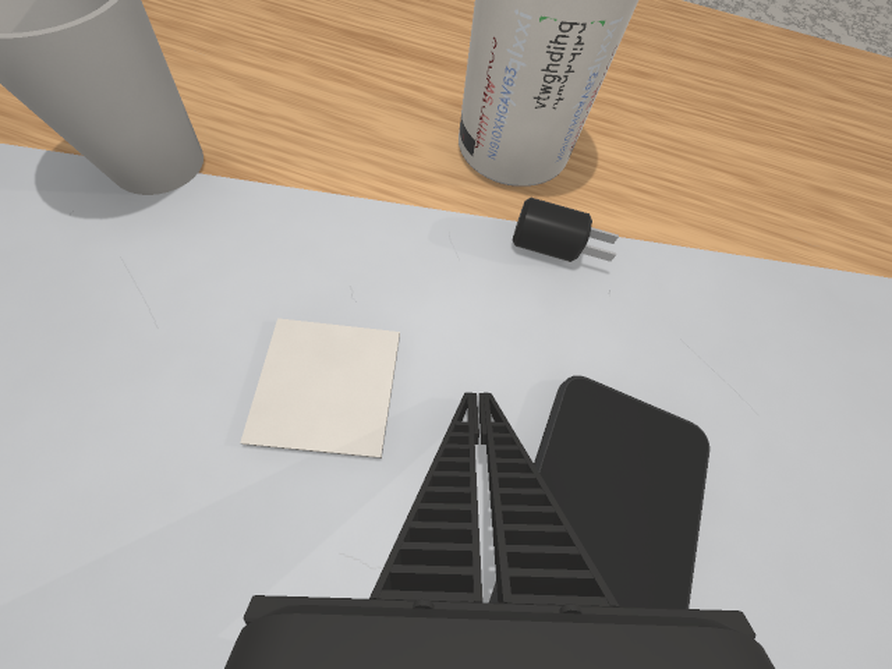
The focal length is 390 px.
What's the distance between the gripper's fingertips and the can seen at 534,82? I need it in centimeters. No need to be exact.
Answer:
approx. 15 cm
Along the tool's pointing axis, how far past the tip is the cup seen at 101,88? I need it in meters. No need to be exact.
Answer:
approx. 0.04 m
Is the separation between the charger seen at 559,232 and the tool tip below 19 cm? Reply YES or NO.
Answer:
YES
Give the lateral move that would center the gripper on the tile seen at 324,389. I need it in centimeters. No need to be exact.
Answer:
left: 7 cm
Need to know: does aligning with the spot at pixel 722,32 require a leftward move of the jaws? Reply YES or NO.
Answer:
NO
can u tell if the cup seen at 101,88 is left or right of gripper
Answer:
left
